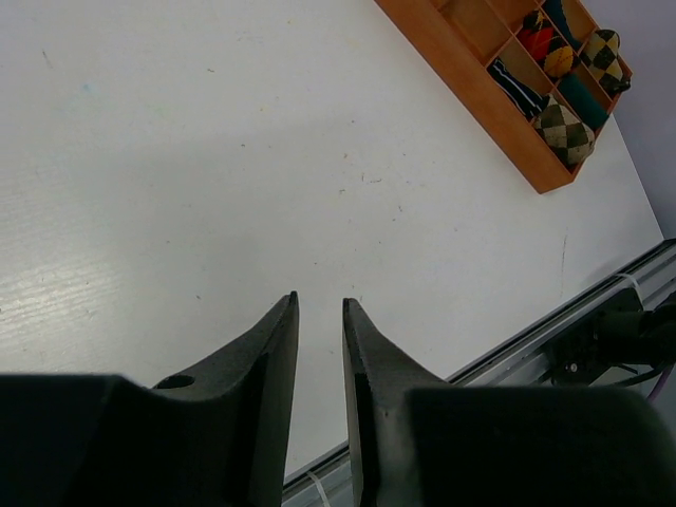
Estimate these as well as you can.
Query: need distance the surface at (55, 190) to the surface at (414, 355)
I need it in centimeters.
Result: 34.0cm
Query: What depth does the camera see the surface at (166, 123) at in centimeters?
Result: 35.0cm
Query: Depth of the surface at (367, 58) from the viewer in centimeters?
Result: 45.6cm
